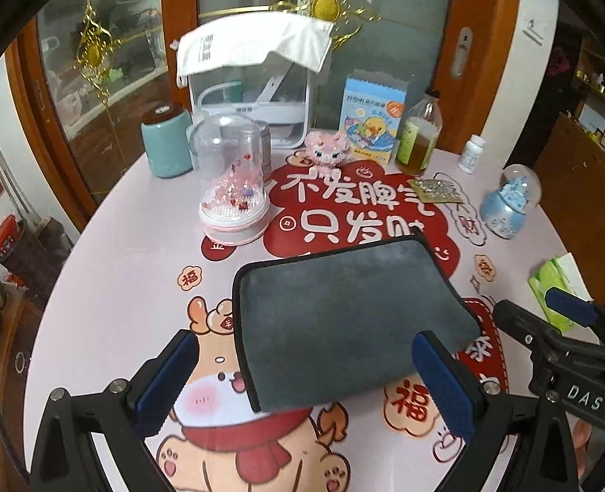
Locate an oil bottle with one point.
(x=420, y=142)
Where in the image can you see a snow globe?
(x=510, y=199)
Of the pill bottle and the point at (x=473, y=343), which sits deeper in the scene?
The pill bottle
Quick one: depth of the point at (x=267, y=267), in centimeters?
Around 32.5 cm
